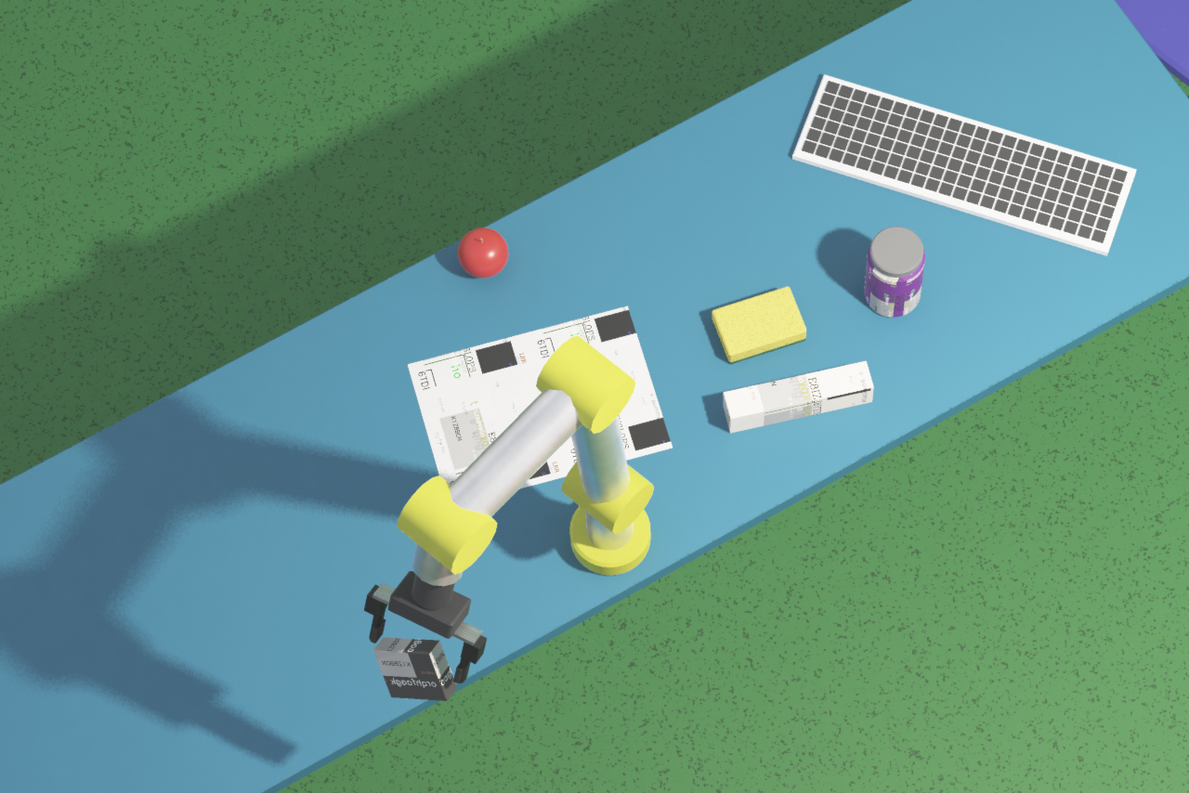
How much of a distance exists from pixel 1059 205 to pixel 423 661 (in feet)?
3.649

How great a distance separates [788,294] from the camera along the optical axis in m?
4.854

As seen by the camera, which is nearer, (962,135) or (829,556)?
(962,135)

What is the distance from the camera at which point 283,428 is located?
4827 millimetres

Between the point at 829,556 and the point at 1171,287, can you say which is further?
the point at 829,556

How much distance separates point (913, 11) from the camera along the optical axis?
16.592 feet

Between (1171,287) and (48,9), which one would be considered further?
(48,9)

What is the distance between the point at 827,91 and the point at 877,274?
337 millimetres

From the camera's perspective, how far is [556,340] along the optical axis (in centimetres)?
486.9

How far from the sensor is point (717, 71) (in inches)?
228.90

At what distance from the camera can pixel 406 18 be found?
5.868m

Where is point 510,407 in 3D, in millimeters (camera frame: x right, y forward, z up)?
(-108, 4831, -14)

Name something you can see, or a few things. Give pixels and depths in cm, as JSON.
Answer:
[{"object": "jar", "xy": [895, 271], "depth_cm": 475.3}, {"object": "sponge", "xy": [759, 325], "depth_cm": 483.7}]

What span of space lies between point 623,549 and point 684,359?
291mm

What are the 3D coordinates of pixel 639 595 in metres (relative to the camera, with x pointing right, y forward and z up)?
(0.066, 5.459, -0.290)

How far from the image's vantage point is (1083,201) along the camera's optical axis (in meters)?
4.914

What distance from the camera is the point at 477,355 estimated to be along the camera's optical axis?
191.46 inches

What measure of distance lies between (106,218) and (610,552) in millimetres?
1367
